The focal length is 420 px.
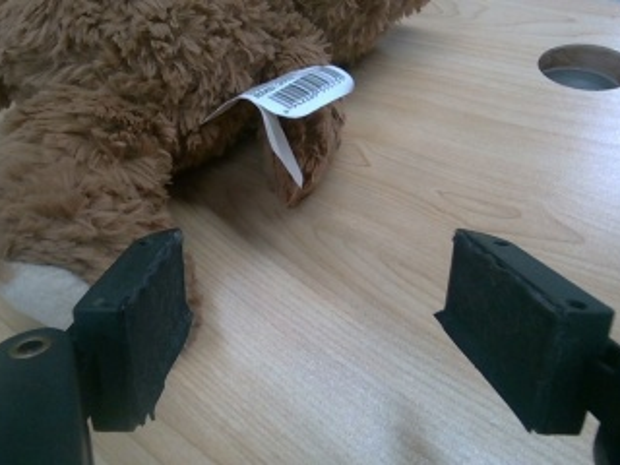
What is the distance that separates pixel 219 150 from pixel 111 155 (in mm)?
64

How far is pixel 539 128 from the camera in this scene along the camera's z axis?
232mm

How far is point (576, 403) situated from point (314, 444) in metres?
0.092

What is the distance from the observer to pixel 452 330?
104mm

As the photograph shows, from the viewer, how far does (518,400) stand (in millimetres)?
80

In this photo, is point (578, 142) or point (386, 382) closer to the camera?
point (386, 382)

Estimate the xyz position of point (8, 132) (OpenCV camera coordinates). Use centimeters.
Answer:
(-11.3, -3.7, 14.9)

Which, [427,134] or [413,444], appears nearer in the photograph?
[413,444]

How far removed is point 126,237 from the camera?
0.453 ft

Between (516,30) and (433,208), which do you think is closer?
(433,208)

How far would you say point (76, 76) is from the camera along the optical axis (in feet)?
0.527

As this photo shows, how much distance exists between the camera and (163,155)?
173 millimetres

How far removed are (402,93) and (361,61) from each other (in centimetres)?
4.8

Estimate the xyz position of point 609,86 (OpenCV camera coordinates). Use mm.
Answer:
(172, -85, 254)

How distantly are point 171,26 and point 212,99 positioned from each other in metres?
0.033

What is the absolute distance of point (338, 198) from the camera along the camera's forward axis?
21.2cm

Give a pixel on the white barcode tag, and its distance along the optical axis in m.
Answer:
[303,92], 0.148 m

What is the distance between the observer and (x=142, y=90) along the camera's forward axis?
0.541 feet
